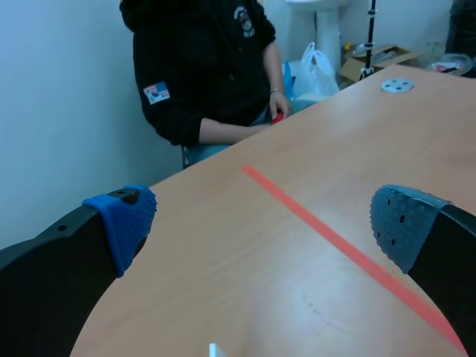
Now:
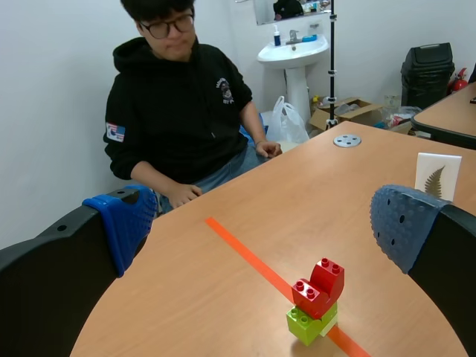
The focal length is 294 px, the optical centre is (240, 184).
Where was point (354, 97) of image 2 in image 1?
[391, 44]
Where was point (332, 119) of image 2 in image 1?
[367, 68]
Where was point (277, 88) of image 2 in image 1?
[305, 35]
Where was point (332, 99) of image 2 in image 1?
[370, 44]
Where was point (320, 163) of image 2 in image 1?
[366, 110]
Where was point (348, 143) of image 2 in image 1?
[398, 89]
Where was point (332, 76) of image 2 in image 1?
[372, 17]
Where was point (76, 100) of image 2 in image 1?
[99, 40]
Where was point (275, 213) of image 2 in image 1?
[319, 161]
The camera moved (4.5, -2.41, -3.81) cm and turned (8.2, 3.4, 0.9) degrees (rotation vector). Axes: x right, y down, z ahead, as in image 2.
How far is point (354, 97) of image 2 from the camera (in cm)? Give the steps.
Same point in image 1: (391, 44)
Lens distortion: small
Corrected for the turn = (391, 44) rotated by (-8.2, -3.4, -0.9) degrees = (360, 94)
Parallax in x = 360 - 354 = 6 px, too small to triangulate
Estimated depth ≈ 235.7 cm
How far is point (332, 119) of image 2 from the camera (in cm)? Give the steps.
Same point in image 1: (367, 68)
Lens distortion: small
Corrected for the turn = (367, 68) rotated by (-8.2, -3.4, -0.9) degrees = (340, 115)
Parallax in x = 340 - 332 = 8 px, too small to triangulate
Estimated depth ≈ 176.7 cm
